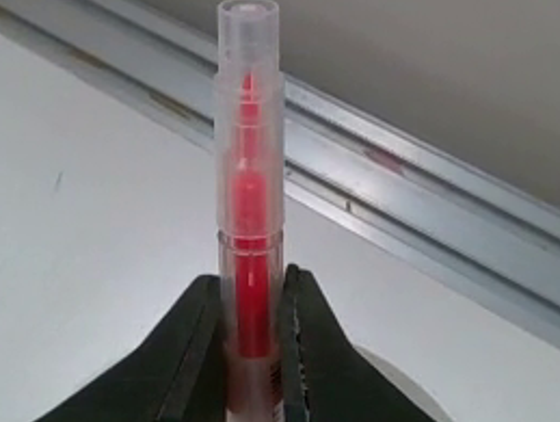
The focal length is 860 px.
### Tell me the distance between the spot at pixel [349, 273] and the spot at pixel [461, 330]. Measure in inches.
2

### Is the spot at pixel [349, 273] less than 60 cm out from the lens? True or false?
True.

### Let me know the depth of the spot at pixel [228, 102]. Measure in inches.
5

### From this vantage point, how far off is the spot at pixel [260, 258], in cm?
13

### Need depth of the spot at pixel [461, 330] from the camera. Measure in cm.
35

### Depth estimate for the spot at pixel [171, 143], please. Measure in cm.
41

